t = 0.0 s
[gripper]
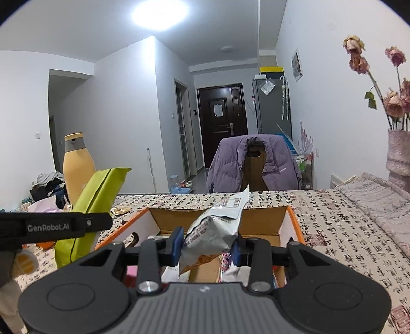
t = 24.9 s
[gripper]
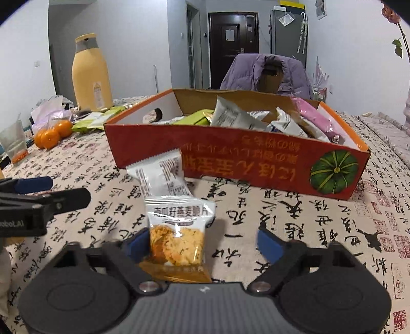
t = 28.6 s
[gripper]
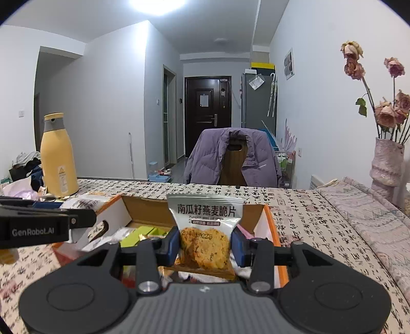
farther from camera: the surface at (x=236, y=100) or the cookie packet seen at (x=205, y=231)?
surface at (x=236, y=100)

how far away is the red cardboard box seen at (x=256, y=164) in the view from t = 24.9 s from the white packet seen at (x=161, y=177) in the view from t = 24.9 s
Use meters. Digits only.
0.10

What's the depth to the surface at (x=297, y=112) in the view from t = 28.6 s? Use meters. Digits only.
1.75

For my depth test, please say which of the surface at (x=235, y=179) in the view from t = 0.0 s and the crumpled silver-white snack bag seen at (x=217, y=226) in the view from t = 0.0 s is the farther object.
surface at (x=235, y=179) in the view from t = 0.0 s

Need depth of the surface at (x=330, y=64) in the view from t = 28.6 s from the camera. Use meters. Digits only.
0.90

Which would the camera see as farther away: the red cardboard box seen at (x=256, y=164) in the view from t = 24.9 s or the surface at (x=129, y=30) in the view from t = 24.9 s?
surface at (x=129, y=30) in the view from t = 24.9 s

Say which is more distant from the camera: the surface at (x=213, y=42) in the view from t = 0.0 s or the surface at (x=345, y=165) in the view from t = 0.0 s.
surface at (x=213, y=42) in the view from t = 0.0 s

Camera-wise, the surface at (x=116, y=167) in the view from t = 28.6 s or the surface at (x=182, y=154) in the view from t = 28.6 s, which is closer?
surface at (x=116, y=167) in the view from t = 28.6 s

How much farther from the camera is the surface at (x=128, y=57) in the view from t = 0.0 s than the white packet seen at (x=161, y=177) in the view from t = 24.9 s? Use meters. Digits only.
2.27

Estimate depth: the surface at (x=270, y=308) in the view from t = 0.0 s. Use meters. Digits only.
0.05

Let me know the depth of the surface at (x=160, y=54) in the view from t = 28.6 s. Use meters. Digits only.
2.76

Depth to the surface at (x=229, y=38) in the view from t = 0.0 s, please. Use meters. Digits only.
2.72

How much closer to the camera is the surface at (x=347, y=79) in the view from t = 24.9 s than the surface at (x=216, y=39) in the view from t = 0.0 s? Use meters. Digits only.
1.74

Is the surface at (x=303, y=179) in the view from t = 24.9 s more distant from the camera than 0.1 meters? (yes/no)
Yes

